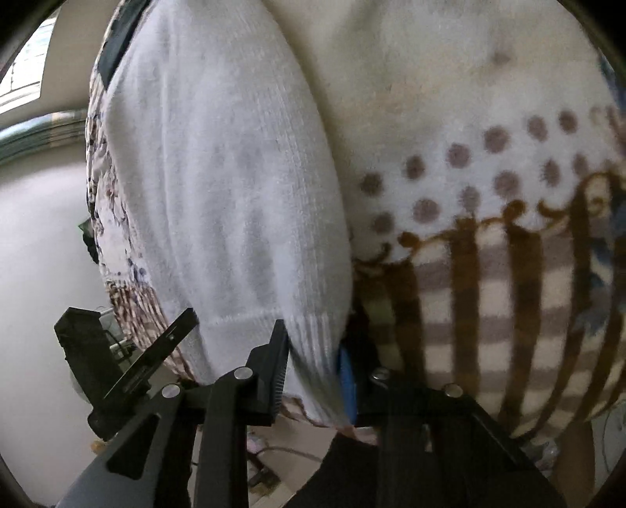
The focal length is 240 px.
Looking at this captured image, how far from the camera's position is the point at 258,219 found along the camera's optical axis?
4.68 inches

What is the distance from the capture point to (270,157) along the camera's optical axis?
0.099m

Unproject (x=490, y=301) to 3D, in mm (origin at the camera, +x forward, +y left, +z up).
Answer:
(78, -73, -15)

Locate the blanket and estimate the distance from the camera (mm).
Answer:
(489, 219), 70 mm

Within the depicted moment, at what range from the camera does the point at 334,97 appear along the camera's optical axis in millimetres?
82

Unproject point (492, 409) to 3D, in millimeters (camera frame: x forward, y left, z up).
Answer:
(85, -100, -80)

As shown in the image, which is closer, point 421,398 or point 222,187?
point 421,398

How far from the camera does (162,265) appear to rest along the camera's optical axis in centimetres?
21.0

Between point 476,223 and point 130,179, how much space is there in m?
0.304

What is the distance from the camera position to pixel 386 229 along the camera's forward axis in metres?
0.094

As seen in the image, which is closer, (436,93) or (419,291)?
(436,93)

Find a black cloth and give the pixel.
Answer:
(117, 43)

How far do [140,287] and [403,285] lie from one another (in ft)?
1.310

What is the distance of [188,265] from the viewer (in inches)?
7.04

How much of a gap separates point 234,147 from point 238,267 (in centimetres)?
7.0

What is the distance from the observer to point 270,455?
1.510 m

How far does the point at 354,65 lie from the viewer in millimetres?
73

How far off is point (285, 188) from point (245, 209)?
0.035 m

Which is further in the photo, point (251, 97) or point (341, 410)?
point (341, 410)
